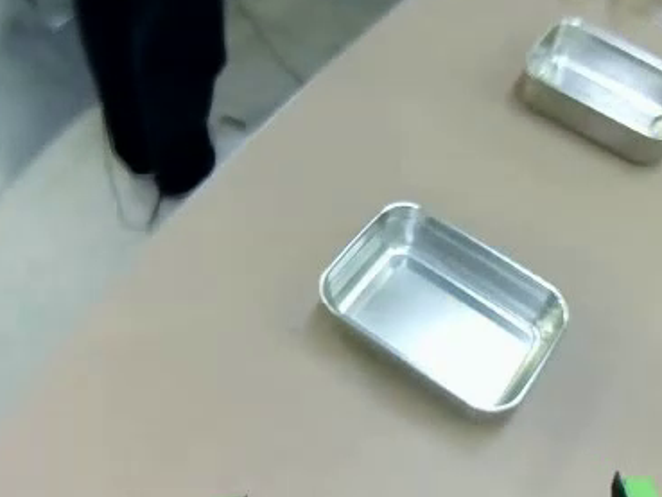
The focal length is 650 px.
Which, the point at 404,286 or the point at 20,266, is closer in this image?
the point at 404,286

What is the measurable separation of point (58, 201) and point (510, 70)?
4.740 feet

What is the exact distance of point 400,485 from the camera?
481mm

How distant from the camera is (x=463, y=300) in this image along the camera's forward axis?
0.571 metres

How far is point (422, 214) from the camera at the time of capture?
57.8cm

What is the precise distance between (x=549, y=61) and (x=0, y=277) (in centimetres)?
151.5

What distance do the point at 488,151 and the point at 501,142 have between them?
2.0 centimetres

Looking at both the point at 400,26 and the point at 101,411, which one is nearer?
the point at 101,411

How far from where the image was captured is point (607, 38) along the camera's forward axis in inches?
28.65

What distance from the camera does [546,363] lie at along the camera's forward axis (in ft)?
1.758

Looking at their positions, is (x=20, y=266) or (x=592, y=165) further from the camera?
(x=20, y=266)

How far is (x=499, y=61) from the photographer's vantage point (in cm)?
75.3

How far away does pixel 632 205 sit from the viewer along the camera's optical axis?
633mm

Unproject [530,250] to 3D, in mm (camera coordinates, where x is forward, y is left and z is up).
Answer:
(601, -190, 1)

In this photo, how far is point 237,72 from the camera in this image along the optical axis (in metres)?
2.061

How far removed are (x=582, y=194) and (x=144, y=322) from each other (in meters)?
0.451

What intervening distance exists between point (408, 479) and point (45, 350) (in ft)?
4.285

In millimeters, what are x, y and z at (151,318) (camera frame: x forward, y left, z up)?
(566, 162, -59)

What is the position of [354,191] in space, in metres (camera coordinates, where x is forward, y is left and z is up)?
(0.640, -0.022, 0.057)

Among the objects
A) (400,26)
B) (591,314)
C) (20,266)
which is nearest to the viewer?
(591,314)

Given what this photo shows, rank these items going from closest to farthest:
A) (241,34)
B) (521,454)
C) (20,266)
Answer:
1. (521,454)
2. (20,266)
3. (241,34)

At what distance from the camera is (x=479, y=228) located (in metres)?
0.615

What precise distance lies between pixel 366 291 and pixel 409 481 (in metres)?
0.175
